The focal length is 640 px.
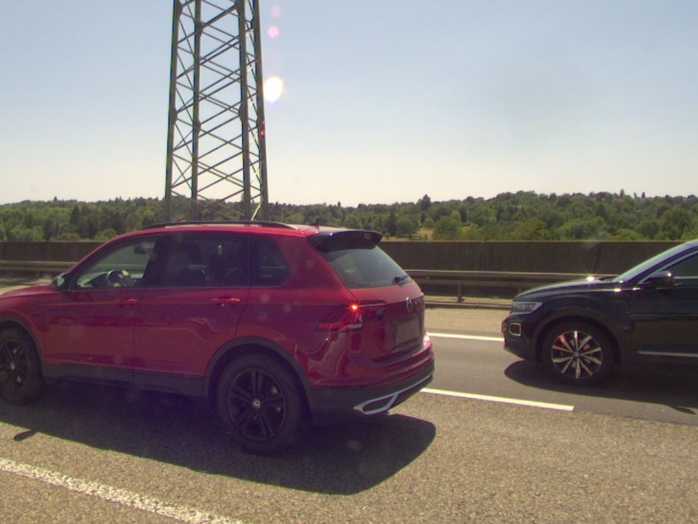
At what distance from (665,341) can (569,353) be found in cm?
88

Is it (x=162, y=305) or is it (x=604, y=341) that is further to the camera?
(x=604, y=341)

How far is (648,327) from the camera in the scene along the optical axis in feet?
22.4

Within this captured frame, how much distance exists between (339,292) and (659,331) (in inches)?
152

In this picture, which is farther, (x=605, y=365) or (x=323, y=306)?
(x=605, y=365)

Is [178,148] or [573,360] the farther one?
[178,148]

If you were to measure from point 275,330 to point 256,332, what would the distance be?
0.14 meters

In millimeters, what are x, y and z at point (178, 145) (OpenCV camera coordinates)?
(-12859, -8500, 46785)

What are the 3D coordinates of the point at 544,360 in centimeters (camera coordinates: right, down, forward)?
(205, 101, 734)

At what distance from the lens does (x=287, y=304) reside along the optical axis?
4.44 m

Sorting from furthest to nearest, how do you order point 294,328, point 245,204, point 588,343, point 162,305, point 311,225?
1. point 245,204
2. point 588,343
3. point 311,225
4. point 162,305
5. point 294,328

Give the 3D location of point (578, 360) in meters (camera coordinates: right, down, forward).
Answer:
(2.29, 0.96, 7.05)

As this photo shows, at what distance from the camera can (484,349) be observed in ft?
30.9

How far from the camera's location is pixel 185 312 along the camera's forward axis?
4719 mm

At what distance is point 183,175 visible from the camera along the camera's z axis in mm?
48047

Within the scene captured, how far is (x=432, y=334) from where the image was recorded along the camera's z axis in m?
5.41

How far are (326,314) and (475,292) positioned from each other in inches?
489

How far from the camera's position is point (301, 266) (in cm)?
457

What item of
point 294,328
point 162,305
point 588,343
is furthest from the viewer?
point 588,343

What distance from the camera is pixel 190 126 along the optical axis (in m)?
45.1

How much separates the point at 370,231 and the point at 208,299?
1.38m

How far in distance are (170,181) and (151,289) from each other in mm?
42465

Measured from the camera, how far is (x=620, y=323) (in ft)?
22.7
